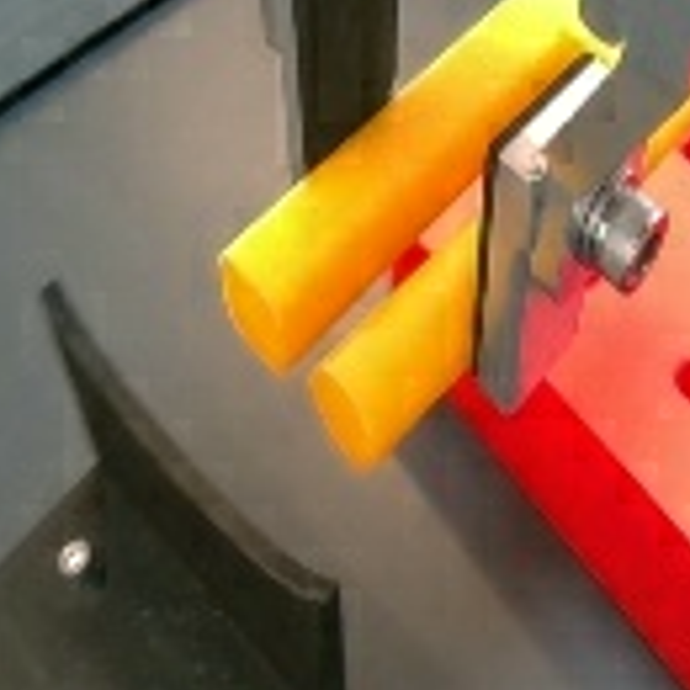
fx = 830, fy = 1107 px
The surface at (575,528) closer than the surface at (29,395)?
=> yes
What is the true 3D distance from the surface at (485,623) to the surface at (29,395)?
=> 18.9 centimetres
From this vantage point, how far off is the surface at (390,368)?
=> 13.4 centimetres
Depth of the surface at (469,45) from the viewer?
=> 16.8 centimetres
